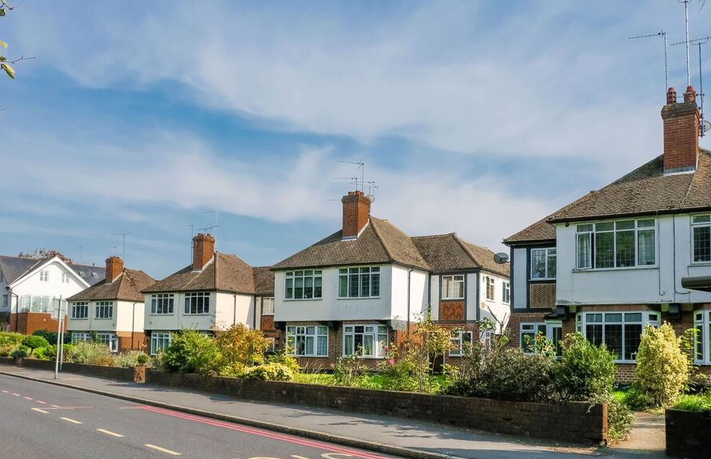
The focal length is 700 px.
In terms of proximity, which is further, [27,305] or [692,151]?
[27,305]

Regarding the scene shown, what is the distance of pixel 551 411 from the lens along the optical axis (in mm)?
13634

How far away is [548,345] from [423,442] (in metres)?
4.87

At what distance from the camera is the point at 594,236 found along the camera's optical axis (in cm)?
2445

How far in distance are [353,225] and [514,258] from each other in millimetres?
12047

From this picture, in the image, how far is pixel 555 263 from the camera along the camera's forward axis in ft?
90.6

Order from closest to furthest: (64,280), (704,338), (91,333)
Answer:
(704,338) → (91,333) → (64,280)

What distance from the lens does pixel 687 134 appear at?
24.5 m

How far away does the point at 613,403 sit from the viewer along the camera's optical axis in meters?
13.9

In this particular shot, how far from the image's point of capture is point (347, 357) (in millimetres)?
20871

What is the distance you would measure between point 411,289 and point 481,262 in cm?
412

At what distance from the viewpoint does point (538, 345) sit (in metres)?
16.9

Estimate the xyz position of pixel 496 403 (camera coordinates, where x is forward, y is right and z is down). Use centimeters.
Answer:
(1454, 294, 361)

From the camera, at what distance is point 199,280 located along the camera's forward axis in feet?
161

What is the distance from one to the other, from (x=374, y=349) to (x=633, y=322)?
587 inches

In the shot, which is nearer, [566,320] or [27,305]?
[566,320]

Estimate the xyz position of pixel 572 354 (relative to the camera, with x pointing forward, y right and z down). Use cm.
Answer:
(1424, 442, 255)

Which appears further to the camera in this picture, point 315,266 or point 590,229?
point 315,266

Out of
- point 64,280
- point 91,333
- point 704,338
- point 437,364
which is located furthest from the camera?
point 64,280

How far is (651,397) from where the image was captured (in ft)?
60.9

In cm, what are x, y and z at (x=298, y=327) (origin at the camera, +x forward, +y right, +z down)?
(3850, -315, 540)

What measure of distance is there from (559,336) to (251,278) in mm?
28828

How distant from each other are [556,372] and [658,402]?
5.95 meters
